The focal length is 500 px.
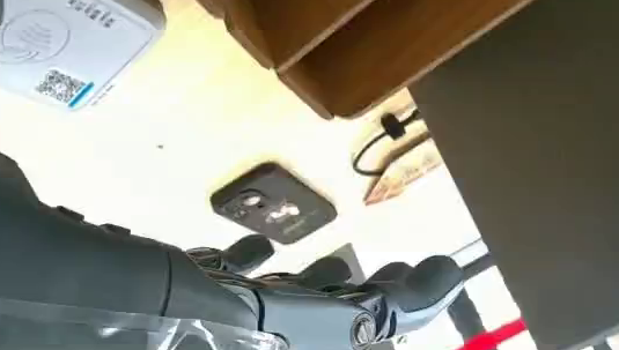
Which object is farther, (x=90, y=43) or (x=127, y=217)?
(x=127, y=217)

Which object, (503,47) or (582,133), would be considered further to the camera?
(503,47)

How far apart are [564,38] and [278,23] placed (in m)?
0.204

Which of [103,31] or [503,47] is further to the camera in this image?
[503,47]

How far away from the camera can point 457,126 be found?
321 mm

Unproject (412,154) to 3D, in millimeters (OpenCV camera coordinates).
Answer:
(109, -22, 524)

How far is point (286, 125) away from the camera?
1.376 ft

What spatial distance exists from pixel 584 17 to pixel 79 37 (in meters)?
0.294

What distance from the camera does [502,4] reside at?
17.4 centimetres

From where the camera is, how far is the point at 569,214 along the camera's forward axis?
241 mm

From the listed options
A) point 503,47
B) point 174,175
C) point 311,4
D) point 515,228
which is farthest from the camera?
point 174,175

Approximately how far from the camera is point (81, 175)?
0.385 meters

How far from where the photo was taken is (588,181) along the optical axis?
0.243 meters

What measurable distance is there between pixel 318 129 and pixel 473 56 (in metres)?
0.149

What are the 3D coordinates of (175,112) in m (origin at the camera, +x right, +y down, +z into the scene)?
(-0.096, -0.045, 0.361)

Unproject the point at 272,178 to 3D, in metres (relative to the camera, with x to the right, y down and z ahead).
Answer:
(-0.033, 0.003, 0.463)

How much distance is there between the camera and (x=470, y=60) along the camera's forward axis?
349 millimetres

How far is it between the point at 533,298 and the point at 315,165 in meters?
0.283

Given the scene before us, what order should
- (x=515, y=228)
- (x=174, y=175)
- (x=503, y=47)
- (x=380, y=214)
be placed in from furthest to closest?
(x=380, y=214), (x=174, y=175), (x=503, y=47), (x=515, y=228)

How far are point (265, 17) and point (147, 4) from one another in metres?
0.097

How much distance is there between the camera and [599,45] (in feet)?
0.924

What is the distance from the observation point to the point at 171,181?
17.18 inches

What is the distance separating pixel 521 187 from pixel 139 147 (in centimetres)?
26.9
